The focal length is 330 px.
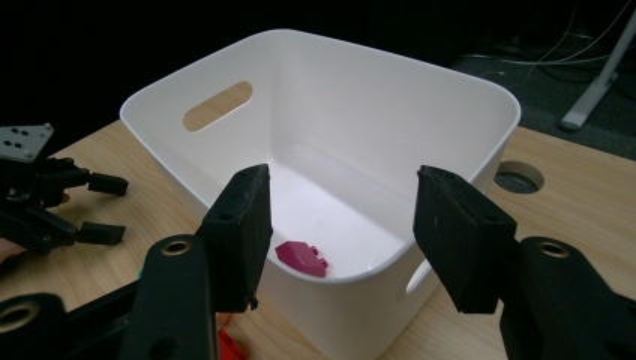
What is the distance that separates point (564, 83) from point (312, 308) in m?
1.824

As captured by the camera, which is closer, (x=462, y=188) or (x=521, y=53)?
(x=462, y=188)

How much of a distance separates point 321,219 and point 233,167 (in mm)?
124

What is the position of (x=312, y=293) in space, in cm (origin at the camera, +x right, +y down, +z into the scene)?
(-0.2, 4.9, 14.0)

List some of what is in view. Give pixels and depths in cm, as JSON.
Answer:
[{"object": "white bin", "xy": [323, 141], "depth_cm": 38.7}]

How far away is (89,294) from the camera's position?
0.316m

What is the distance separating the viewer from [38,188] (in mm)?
335

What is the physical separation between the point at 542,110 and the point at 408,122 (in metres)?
1.425

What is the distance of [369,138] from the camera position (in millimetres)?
327

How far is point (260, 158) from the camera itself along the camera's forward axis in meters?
0.401

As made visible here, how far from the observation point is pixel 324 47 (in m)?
0.301

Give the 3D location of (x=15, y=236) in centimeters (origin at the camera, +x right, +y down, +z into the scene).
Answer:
(-27.5, 5.2, 29.5)

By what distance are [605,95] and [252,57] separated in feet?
5.523

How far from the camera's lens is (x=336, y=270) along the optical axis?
0.950ft

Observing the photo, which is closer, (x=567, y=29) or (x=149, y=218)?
(x=149, y=218)

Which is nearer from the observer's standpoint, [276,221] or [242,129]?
[276,221]

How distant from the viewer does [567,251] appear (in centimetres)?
6.6

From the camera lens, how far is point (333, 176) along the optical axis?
0.372 meters
